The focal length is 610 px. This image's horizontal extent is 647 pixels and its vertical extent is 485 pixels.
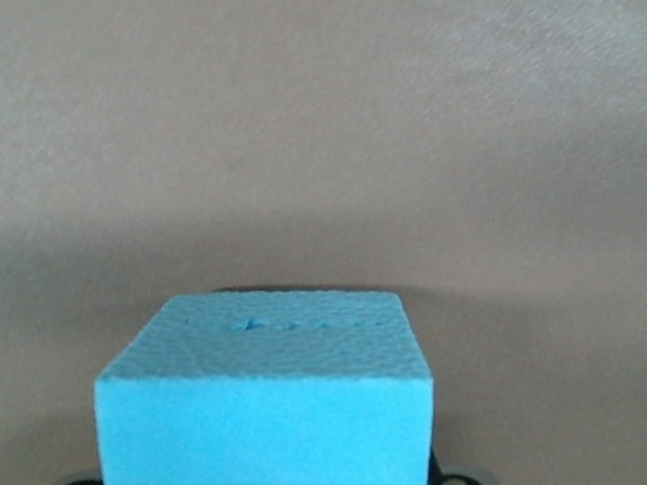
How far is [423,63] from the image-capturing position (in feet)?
0.528

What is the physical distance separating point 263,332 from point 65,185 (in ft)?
0.262

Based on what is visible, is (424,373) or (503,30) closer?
(424,373)

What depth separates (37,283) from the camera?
17.5 cm

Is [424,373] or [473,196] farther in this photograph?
[473,196]

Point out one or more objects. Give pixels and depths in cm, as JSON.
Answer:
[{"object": "light blue block", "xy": [264, 394], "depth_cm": 10.4}]

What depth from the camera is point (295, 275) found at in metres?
0.170

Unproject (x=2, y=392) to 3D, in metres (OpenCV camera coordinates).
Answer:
(-0.094, 0.044, 0.181)

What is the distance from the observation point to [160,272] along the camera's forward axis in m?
0.172

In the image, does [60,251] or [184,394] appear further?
[60,251]

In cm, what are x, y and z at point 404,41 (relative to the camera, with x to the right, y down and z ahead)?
(2.2, -5.4, 16.0)

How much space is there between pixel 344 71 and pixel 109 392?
101 mm

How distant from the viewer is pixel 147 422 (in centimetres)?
10.6

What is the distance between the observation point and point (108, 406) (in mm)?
105

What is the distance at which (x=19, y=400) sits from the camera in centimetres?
18.1

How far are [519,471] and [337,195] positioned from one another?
0.094 metres

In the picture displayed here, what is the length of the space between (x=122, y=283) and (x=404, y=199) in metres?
0.082

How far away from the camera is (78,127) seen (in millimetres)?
168
